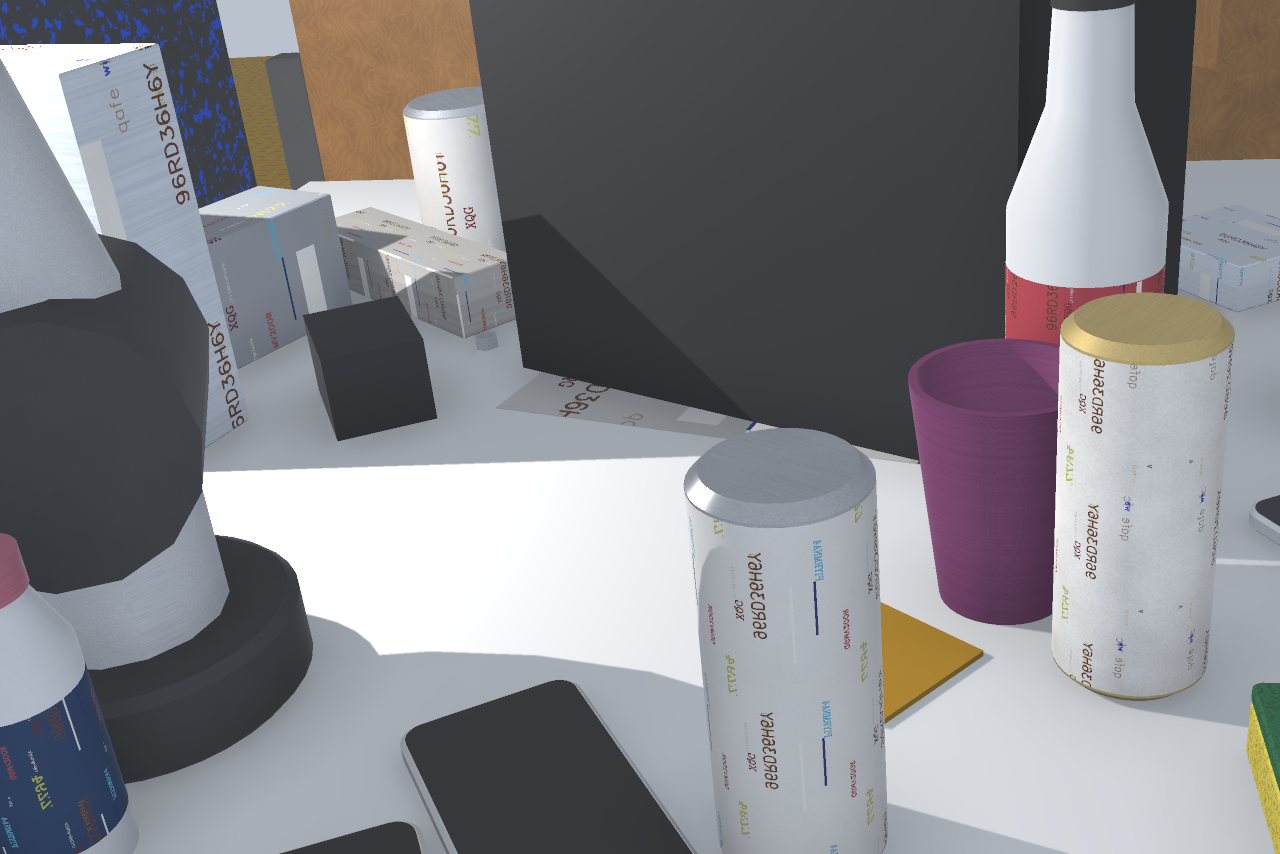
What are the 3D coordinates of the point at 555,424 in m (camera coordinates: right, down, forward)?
(-0.044, -0.001, 0.751)

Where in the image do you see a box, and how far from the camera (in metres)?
(1231, 257), 0.794 metres

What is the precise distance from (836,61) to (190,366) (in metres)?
0.298

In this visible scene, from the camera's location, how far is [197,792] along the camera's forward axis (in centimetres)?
50.6

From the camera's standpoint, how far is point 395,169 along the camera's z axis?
1.274 m

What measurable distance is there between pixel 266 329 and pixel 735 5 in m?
0.385

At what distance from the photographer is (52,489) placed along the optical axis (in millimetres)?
472

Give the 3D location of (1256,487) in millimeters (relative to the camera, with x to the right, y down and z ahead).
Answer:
(266, 26, 621)

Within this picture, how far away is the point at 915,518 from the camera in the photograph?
0.627 metres

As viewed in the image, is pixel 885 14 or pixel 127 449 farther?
pixel 885 14

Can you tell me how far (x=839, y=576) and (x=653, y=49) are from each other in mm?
364

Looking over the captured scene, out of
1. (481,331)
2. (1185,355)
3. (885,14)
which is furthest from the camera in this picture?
(481,331)

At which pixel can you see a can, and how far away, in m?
[790,641], 0.390 m

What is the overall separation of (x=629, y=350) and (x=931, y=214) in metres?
0.203

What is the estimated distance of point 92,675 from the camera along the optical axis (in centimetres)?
51.7

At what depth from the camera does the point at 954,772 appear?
476 mm

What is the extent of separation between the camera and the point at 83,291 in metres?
0.479

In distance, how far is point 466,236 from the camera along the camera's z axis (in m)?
0.978

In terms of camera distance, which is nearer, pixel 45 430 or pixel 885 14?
pixel 45 430
